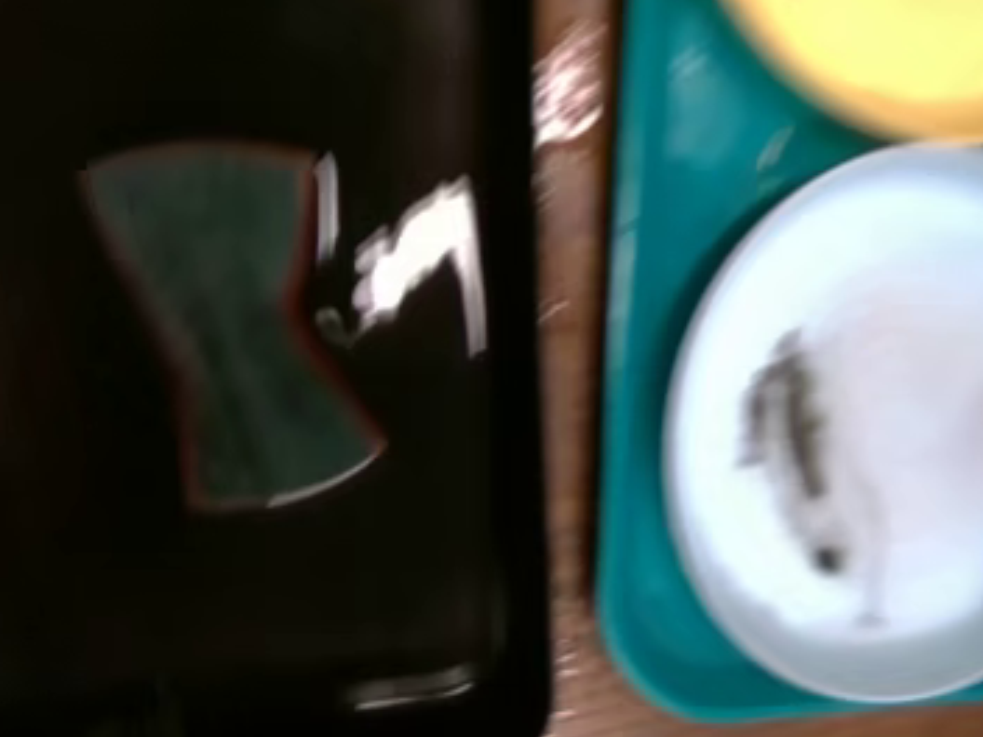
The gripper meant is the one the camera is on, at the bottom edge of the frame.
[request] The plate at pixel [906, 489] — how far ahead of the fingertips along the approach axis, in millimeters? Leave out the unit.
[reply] 207
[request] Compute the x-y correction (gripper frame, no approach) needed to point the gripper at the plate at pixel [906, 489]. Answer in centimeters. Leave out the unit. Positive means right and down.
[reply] 10.0, 9.6
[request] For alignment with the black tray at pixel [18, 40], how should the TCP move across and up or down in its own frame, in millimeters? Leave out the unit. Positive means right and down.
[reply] -152, -56
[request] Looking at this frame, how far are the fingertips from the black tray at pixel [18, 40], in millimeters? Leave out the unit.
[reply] 237
